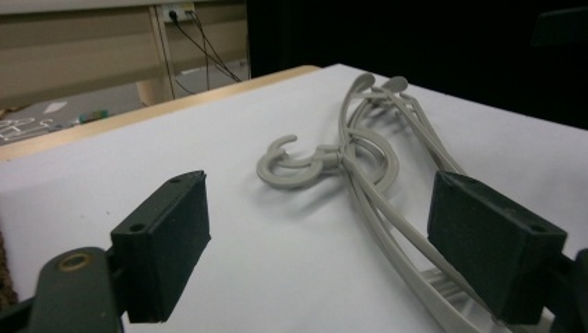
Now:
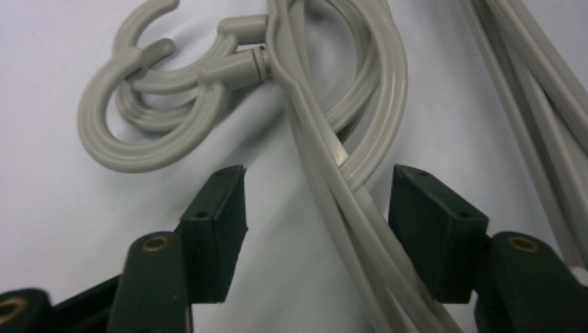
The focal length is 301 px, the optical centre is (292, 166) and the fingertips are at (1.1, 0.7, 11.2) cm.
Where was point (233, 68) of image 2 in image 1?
[327, 156]
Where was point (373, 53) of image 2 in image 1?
[385, 161]
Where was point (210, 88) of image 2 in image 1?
[317, 162]
